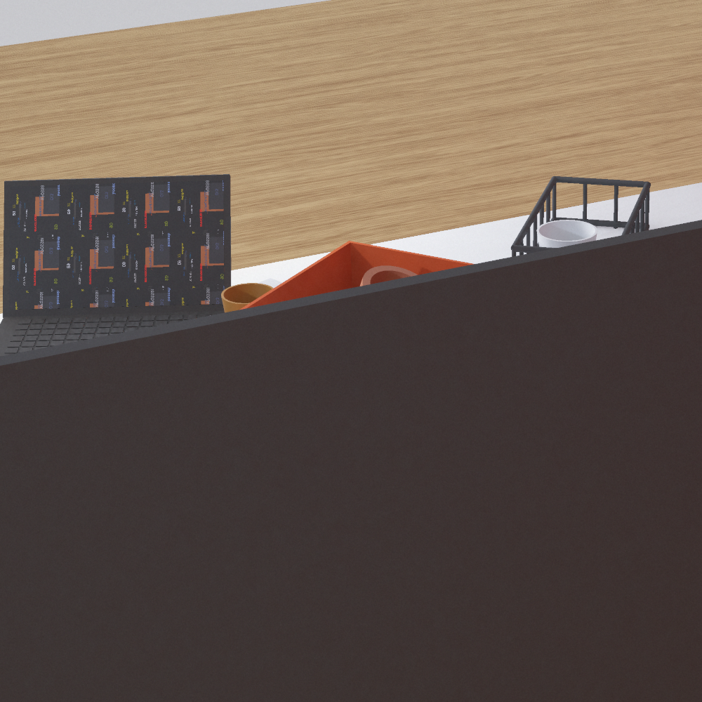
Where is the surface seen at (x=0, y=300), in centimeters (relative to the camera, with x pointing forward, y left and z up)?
(454.5, 85.2, 12.2)

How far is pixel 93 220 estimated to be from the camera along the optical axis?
2602mm

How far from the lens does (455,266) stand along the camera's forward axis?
241.6 cm

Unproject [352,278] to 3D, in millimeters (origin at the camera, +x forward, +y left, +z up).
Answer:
(2513, -1, 98)

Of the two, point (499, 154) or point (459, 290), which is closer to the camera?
point (459, 290)

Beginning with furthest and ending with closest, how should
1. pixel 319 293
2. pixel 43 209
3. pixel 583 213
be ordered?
pixel 583 213 → pixel 43 209 → pixel 319 293

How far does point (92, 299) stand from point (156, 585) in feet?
2.716

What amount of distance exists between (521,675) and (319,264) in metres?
0.645

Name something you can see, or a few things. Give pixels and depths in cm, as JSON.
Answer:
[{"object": "laptop", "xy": [111, 255], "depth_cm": 259.2}]

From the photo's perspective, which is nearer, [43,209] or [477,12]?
[43,209]

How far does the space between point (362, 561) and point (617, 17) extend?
16.737ft

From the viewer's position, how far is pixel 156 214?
8.529ft

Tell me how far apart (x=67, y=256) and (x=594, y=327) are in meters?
0.942

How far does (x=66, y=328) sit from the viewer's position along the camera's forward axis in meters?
2.538

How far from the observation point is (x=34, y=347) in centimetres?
248.5

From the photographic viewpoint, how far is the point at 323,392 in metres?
1.820

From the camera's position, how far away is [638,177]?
5.166 meters

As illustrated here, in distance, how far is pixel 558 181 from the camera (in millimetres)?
2824
